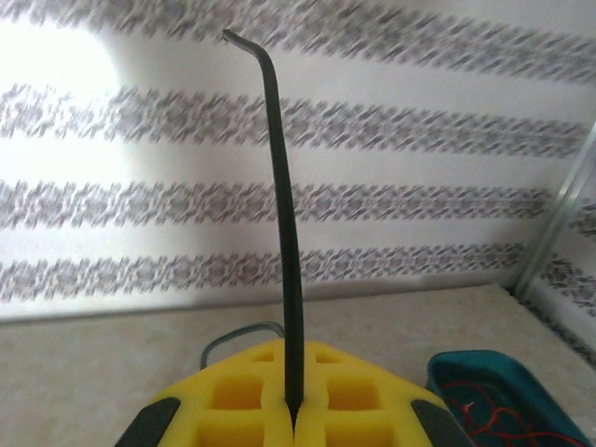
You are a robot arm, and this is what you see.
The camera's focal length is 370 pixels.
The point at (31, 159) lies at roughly 49cm from the camera.
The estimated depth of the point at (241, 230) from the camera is 62cm.
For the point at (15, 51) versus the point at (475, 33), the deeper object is the point at (475, 33).
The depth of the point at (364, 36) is 52cm.
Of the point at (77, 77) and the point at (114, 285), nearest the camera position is the point at (77, 77).
